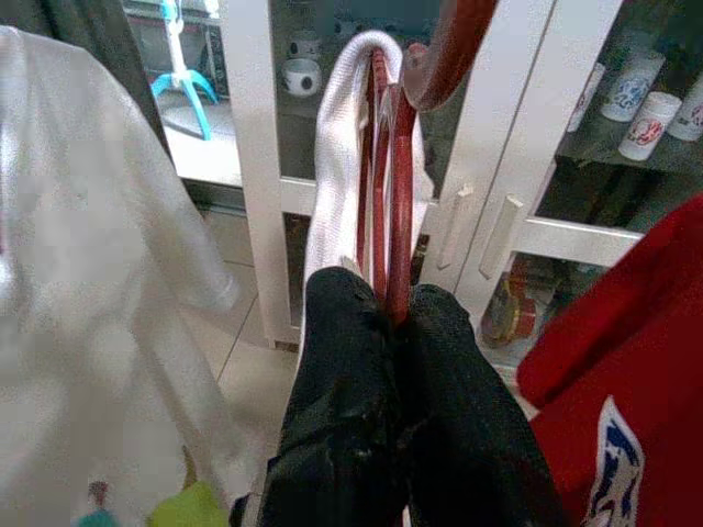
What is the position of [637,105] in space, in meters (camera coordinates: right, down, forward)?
(0.409, -0.217, 0.638)

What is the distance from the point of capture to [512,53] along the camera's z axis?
48.4 centimetres

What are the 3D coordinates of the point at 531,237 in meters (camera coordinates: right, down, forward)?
(0.270, -0.030, 0.671)

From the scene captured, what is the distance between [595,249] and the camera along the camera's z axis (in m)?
0.690

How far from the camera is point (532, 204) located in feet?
2.014

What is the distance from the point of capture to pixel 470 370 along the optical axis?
0.223ft

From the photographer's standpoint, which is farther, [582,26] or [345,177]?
[582,26]

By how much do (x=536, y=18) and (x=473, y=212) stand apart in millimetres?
252

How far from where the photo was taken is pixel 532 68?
493 millimetres

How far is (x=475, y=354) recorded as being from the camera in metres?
0.073

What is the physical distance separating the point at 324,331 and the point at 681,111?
0.788 meters

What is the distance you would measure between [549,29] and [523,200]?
219 mm

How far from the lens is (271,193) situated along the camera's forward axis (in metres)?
0.658

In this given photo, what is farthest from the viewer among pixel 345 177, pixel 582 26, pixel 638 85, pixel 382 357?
pixel 638 85

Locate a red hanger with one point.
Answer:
[398, 187]

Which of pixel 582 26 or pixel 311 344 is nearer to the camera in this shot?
pixel 311 344

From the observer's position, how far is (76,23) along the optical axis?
2.373ft

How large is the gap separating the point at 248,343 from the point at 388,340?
978 millimetres
